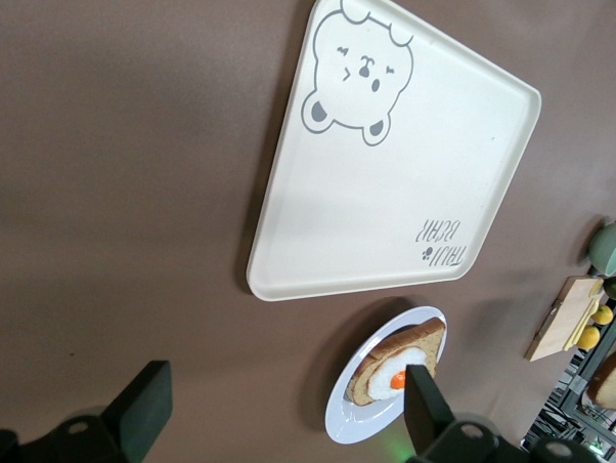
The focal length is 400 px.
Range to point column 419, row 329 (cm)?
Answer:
51.2 centimetres.
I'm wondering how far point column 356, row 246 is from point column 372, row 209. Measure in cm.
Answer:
4.3 centimetres.
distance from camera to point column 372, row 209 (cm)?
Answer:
41.0 centimetres.
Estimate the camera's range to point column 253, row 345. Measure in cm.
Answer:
39.3 centimetres.
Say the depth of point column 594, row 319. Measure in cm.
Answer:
116.7 centimetres.
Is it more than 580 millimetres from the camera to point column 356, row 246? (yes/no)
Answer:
No.
